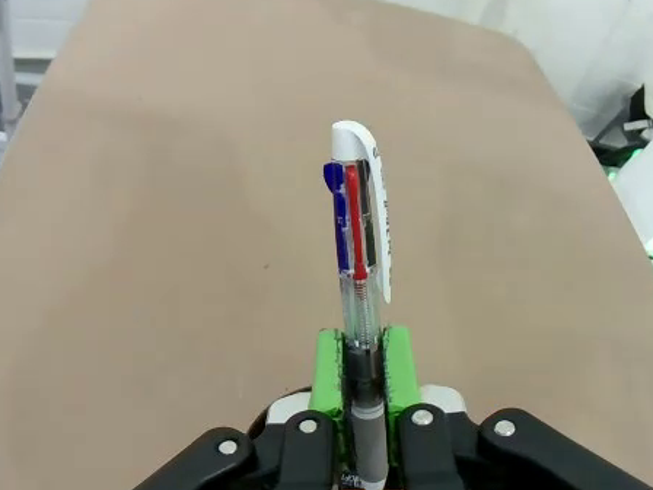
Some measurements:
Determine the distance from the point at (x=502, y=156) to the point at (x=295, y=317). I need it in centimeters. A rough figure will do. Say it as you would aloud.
twenty-nine centimetres
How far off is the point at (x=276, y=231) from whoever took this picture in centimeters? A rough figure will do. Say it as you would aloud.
thirty-six centimetres
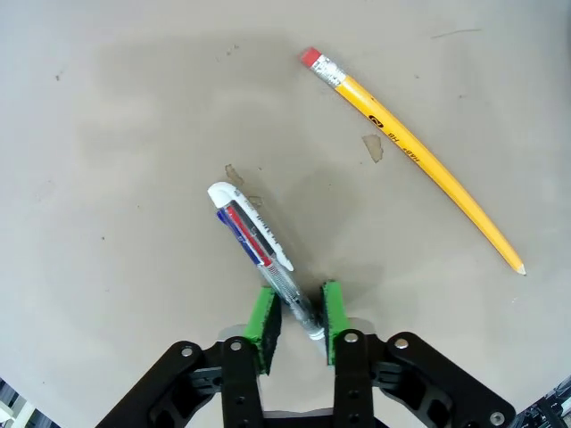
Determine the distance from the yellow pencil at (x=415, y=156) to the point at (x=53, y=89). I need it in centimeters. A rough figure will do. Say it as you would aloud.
sixteen centimetres
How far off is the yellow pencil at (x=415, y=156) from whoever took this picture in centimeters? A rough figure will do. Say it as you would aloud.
twelve centimetres
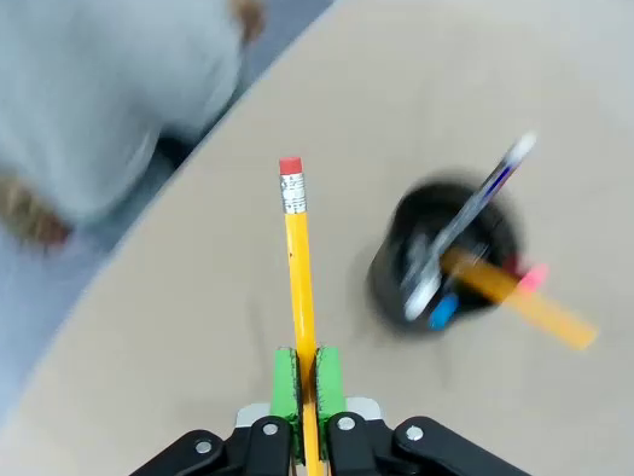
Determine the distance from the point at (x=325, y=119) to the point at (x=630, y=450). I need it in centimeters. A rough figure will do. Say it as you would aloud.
forty centimetres
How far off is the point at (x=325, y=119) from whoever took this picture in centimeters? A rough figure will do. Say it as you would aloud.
thirty-seven centimetres
